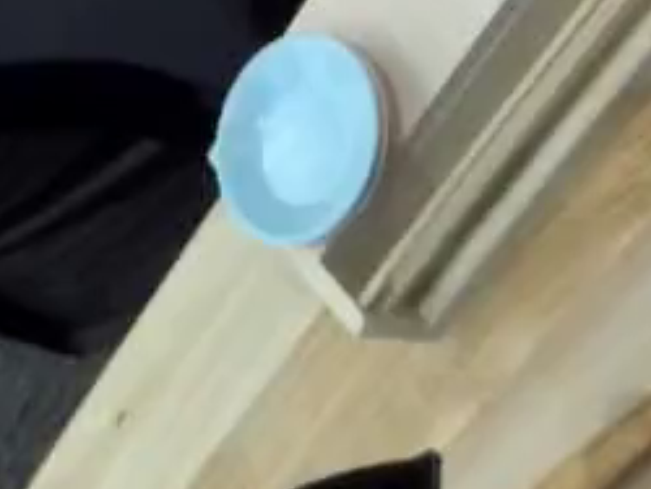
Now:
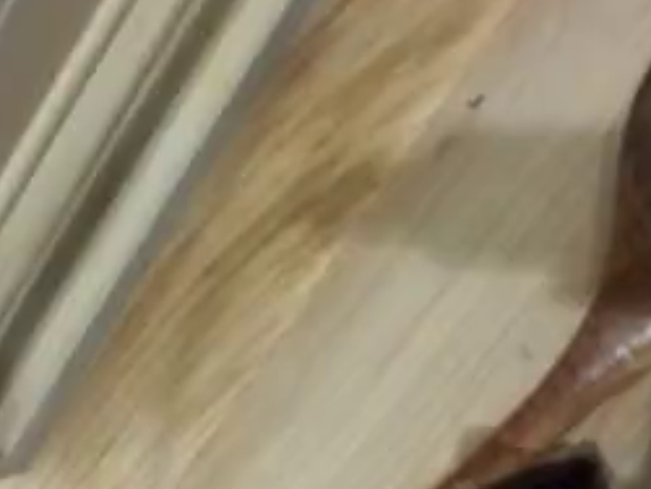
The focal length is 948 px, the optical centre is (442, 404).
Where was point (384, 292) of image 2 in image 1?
out of view
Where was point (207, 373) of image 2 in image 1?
[553, 290]
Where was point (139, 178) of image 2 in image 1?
[534, 166]
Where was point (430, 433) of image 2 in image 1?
out of view
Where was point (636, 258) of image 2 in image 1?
out of view
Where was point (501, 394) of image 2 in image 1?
out of view
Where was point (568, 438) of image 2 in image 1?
out of view
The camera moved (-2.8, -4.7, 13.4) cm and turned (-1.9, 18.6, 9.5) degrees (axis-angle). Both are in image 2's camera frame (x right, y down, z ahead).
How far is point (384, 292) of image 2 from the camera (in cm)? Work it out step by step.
Same point in image 1: out of view, so can't triangulate
Estimated depth ≈ 22.1 cm
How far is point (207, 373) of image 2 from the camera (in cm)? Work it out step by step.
Same point in image 1: (553, 290)
Lens distortion: small
With the camera's turn undone = (553, 290) rotated by (1.9, -18.6, -9.5) degrees = (219, 264)
Disparity in y = 264 - 373 = -109 px
Pixels from centre = 264 - 404 = -140 px
Depth = (focal length × move down - pixels from centre × move ahead) / disparity = (948 × (-4.7) - (-140) × 13.4) / (-109) = (-4455.6 - (-1876)) / (-109) = -2579.6 / (-109) = 23.7 cm
